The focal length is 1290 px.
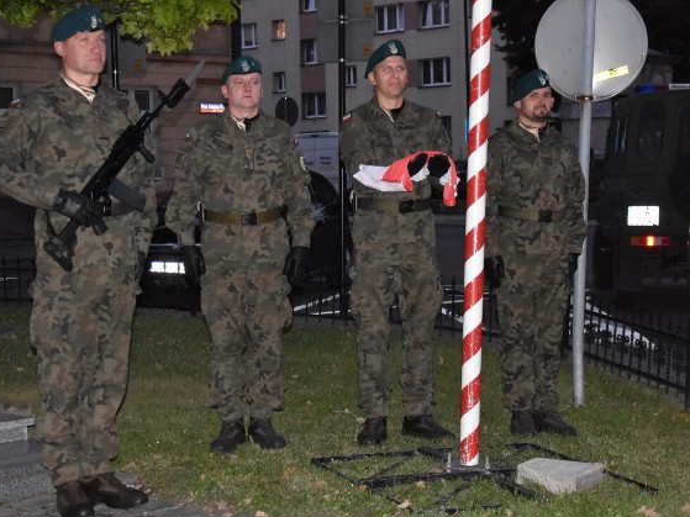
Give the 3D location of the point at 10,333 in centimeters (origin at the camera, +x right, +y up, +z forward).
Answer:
(-326, -73, 1258)

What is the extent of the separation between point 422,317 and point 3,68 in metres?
23.4

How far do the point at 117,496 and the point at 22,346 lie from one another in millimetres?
5946

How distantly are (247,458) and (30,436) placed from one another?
122cm

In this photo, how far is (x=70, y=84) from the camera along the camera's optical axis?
6.05 metres

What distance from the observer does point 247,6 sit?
7007 centimetres

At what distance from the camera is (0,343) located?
38.7 ft

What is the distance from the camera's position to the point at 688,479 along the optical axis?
666 centimetres

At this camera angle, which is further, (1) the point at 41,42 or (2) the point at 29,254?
(1) the point at 41,42

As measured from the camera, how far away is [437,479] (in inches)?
254

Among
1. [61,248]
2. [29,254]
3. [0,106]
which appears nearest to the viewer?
[61,248]

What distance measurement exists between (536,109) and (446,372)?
3.07 metres

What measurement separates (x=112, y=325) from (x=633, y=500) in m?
2.60

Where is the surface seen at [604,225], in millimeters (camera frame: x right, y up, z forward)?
(3230, 416, 16128)

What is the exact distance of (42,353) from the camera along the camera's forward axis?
19.5 ft

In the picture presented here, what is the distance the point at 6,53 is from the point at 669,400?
75.1ft

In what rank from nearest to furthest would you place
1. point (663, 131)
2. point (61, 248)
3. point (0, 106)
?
1. point (61, 248)
2. point (663, 131)
3. point (0, 106)

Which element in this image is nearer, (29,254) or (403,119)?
(403,119)

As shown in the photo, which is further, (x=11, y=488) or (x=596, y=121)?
(x=596, y=121)

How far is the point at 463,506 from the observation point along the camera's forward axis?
19.7 feet

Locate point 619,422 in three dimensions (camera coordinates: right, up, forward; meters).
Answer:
(1.72, -1.03, 8.16)

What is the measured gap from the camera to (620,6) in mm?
8348

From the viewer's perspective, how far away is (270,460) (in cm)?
692
